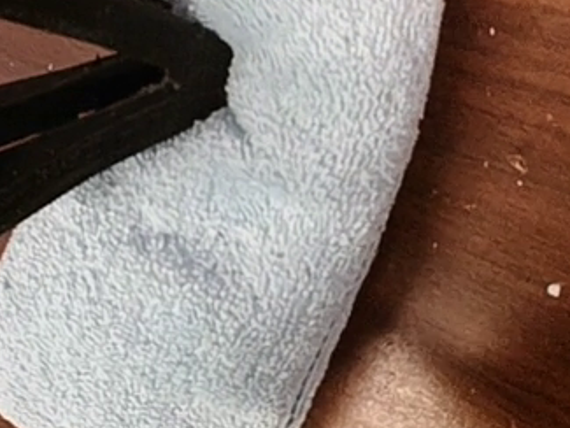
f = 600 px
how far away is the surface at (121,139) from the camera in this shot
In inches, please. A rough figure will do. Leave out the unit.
4
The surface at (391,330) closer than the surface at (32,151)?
No.
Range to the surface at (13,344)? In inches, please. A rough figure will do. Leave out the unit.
5
